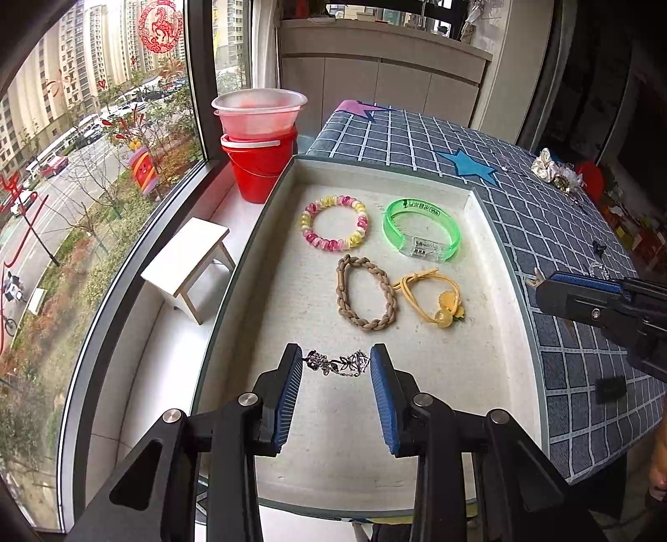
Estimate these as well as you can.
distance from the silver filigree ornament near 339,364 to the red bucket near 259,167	40.8 in.
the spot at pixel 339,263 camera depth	7.7 in.
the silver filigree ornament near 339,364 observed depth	4.9 in.
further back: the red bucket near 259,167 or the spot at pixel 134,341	The red bucket near 259,167.
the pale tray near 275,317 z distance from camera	6.9 in.
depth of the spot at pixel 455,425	2.6 in.
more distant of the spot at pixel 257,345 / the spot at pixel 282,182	The spot at pixel 282,182.
